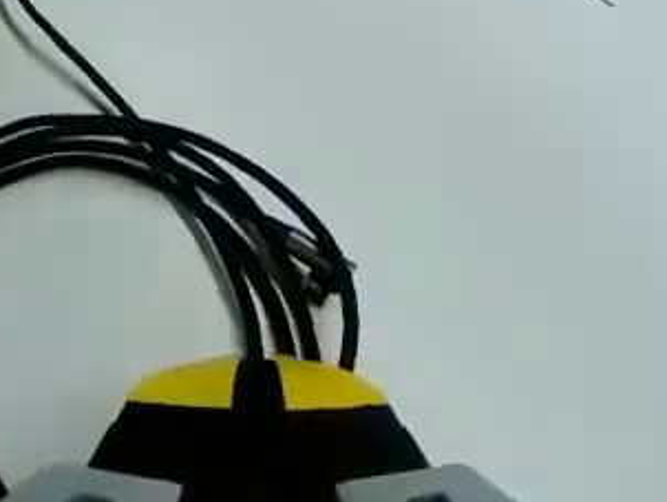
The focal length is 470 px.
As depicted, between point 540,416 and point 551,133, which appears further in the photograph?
point 551,133

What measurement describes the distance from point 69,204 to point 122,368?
6.2cm

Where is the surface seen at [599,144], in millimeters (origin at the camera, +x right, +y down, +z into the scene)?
(159, -53, 239)

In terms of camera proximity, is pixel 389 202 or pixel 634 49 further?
pixel 634 49

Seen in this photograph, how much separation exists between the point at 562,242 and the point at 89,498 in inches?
7.76

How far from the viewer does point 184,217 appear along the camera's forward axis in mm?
154

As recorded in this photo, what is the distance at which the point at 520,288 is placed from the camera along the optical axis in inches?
6.87

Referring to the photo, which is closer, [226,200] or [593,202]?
[226,200]

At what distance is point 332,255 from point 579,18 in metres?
0.347

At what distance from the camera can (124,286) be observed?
13.6cm

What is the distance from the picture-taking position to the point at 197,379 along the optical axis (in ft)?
0.322

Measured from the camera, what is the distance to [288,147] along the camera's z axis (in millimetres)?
180

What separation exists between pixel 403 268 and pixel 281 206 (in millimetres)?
49

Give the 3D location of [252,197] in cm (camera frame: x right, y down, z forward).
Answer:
(-2.9, -1.9, 16.3)

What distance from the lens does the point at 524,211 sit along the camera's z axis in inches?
7.70

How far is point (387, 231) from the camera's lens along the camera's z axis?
172mm

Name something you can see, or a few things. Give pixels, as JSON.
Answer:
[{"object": "black Type-C cable", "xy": [186, 204]}]

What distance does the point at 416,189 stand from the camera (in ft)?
0.609
